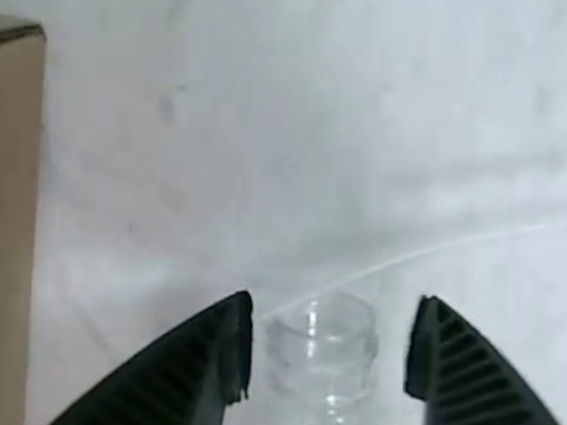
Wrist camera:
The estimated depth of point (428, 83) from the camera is 14.8 cm.
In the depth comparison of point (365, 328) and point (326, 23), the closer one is point (326, 23).
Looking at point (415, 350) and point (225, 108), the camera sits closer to point (415, 350).
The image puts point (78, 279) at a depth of 16.5 cm.
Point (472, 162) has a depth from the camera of 15.4 cm.
